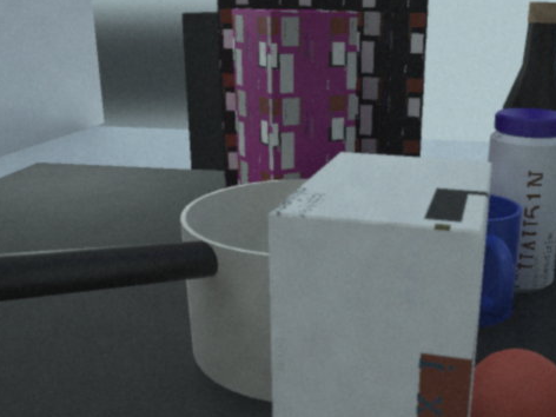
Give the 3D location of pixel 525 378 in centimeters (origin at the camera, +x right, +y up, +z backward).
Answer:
(12.2, -8.4, -31.4)

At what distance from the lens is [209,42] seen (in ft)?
7.34

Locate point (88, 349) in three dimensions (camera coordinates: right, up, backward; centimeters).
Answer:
(-12.8, -9.6, -46.7)

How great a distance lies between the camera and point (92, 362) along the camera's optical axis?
0.45 m

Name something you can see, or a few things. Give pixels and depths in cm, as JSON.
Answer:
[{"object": "box", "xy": [375, 364], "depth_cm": 21.6}, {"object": "ball", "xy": [520, 404], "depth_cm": 30.9}, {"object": "jar", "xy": [531, 185], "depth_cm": 50.0}]

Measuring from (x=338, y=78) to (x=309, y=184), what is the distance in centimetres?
30.6

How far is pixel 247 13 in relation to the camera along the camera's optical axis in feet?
1.73

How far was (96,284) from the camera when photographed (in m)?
0.34

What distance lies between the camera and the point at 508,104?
0.58 m

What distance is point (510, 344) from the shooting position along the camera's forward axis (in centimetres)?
45.2

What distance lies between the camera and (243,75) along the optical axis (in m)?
0.55

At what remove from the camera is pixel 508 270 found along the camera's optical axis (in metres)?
0.43
